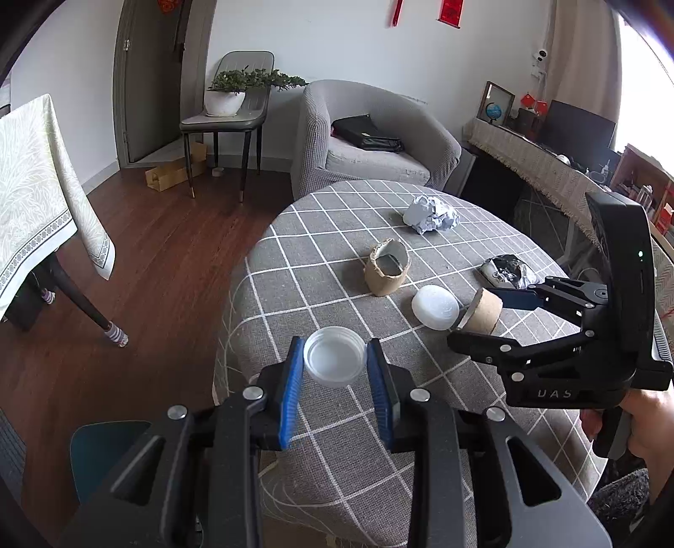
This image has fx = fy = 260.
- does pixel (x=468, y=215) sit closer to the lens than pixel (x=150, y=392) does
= Yes
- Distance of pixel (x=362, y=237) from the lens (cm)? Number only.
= 25.5
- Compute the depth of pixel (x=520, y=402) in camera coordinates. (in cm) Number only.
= 10.0
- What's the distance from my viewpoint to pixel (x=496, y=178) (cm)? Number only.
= 129.8
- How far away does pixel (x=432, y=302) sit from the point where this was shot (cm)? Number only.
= 19.1
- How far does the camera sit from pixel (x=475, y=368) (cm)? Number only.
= 16.5
